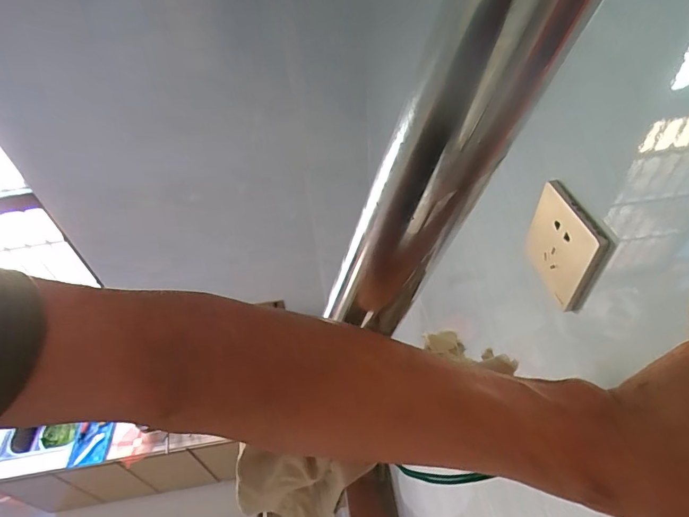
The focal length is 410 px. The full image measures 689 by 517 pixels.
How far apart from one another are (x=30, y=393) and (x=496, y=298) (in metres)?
0.497

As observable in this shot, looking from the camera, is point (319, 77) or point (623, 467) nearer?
point (623, 467)

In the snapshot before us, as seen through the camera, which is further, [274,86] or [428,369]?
[274,86]

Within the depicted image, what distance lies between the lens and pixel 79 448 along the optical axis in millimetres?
2228

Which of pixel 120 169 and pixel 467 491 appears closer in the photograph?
pixel 120 169

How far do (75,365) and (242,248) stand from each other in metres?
0.281

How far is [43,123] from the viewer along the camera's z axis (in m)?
0.336

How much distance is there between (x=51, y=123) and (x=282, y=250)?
242 mm

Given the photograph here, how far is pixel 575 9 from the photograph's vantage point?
17.0 centimetres

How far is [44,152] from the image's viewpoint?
1.185 feet

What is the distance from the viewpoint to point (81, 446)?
2234mm

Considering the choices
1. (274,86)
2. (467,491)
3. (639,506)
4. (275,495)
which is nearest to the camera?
(639,506)

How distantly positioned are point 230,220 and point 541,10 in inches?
13.39

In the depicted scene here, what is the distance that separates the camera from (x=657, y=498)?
19.7cm

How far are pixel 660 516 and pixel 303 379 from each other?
186 mm

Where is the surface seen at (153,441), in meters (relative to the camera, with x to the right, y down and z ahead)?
(-1.070, 1.025, 2.291)

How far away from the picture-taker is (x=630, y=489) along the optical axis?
0.202m

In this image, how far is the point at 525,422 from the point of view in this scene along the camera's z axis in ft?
0.700

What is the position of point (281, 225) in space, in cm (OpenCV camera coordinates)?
(-6.9, -3.7, 45.2)

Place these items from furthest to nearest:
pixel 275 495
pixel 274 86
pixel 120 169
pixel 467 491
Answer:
pixel 467 491 → pixel 120 169 → pixel 275 495 → pixel 274 86

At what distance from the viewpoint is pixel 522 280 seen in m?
0.526

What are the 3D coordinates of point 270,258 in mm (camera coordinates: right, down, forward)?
(-87, 0, 483)
